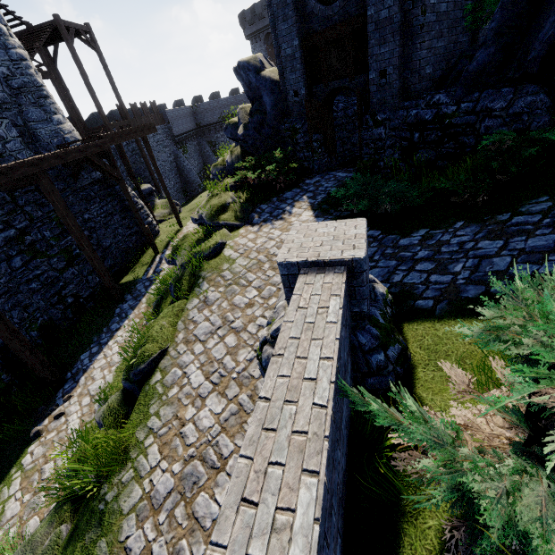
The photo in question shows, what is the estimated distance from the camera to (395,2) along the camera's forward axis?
7349 millimetres

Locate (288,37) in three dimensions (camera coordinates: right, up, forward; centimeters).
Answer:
(39, 860, 1020)

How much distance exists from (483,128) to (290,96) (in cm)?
730

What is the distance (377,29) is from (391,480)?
34.4ft

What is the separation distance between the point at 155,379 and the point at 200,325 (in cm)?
146

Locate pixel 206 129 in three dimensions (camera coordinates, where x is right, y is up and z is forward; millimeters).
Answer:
(-9783, 20565, 39611)

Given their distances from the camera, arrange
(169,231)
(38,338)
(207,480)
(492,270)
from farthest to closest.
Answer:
1. (169,231)
2. (38,338)
3. (207,480)
4. (492,270)

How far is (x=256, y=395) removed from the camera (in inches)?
208

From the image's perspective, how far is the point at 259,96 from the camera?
12683 mm

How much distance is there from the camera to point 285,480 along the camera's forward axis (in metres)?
1.50

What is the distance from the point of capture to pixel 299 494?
1.44 meters

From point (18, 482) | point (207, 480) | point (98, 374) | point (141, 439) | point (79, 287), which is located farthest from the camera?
point (79, 287)

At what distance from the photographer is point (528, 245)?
155 inches

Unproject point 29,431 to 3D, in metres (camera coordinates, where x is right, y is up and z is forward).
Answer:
(-6.44, -3.99, 7.52)

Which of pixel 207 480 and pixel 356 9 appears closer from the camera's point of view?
pixel 207 480

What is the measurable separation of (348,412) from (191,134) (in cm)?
4057

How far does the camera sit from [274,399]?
1906 mm

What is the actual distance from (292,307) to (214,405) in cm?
365

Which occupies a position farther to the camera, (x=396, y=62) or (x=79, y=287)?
(x=79, y=287)

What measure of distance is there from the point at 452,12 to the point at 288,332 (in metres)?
10.7

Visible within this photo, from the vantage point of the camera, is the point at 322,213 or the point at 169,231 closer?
the point at 322,213

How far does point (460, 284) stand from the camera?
158 inches

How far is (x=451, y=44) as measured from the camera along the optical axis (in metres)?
8.34
